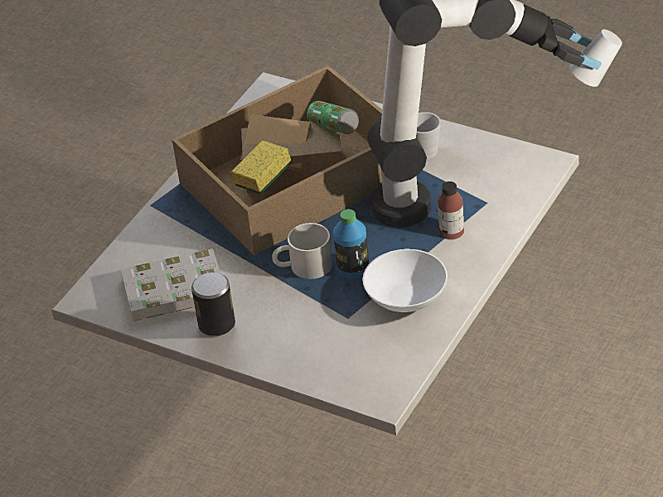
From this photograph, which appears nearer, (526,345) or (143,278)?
(143,278)

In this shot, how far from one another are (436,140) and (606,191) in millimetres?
1367

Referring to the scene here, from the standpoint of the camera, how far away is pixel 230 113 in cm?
421.8

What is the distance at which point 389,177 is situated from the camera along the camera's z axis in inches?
157.09

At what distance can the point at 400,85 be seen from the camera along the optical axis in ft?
12.71

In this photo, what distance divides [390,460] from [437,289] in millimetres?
994

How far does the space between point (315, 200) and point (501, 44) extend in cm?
208.9

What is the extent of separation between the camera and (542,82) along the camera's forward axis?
5860mm

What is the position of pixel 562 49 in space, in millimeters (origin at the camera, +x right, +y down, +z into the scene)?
(459, -397, 3932)

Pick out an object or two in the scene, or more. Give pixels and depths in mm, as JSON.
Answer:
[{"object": "bottle", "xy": [350, 245], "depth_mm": 3919}, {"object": "can", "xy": [333, 117], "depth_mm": 4136}]

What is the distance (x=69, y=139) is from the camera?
5.85m

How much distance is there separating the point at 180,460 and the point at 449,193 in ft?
4.08

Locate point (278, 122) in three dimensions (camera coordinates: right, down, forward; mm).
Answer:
(-113, -268, 4194)

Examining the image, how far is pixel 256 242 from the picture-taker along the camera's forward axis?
13.248 ft

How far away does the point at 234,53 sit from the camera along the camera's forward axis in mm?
6099

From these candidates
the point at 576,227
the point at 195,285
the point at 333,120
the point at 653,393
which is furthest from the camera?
the point at 576,227

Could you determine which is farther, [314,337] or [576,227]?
[576,227]

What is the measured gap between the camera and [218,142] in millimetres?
4238
